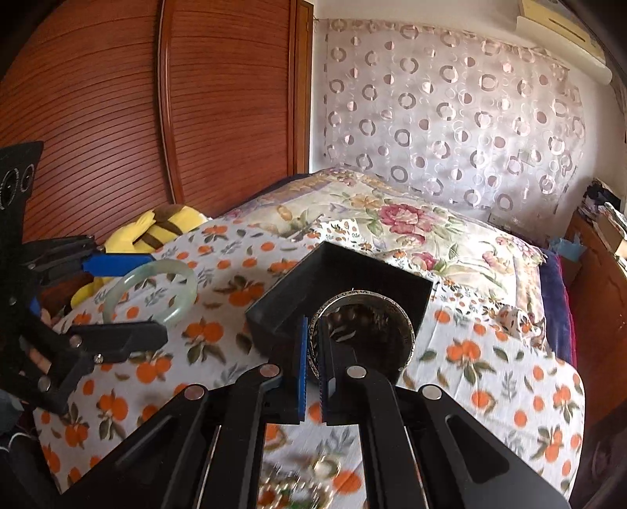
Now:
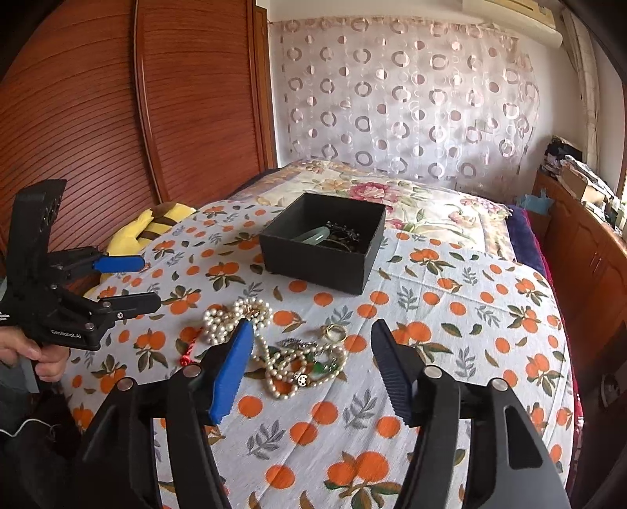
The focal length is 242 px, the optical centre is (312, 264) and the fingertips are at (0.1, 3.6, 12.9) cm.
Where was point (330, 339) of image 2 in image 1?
[318, 473]
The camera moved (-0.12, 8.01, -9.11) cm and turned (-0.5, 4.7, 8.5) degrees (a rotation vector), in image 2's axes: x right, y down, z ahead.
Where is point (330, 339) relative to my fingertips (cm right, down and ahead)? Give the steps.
In image 1: (318, 473)
Lens distortion: too large to triangulate
Depth ≈ 22.1 cm
Right of the camera ≈ 1.8 cm
Down from the camera ≈ 7.1 cm
Offset = (right, down, depth) - fingertips = (1.8, 7.1, 22.1) - (0.1, 3.6, 12.9) = (1.7, 3.5, 9.2) cm
Between the fingers? no
